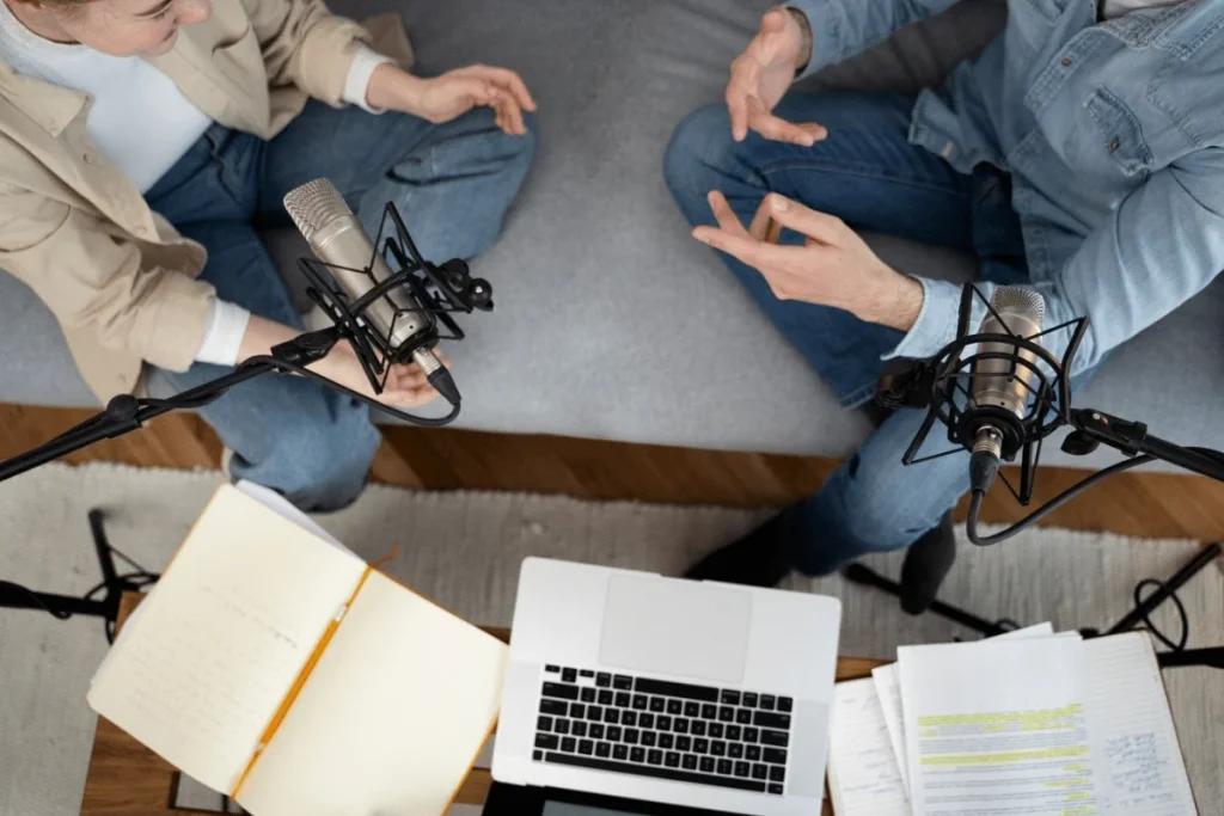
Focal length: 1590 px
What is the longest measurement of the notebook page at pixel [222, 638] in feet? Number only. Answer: 0.9
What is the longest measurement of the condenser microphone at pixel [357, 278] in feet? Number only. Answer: 0.8
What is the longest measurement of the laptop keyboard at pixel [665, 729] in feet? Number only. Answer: 0.8
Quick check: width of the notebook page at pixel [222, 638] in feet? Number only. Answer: 0.6
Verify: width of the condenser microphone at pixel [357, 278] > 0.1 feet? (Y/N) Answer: Y
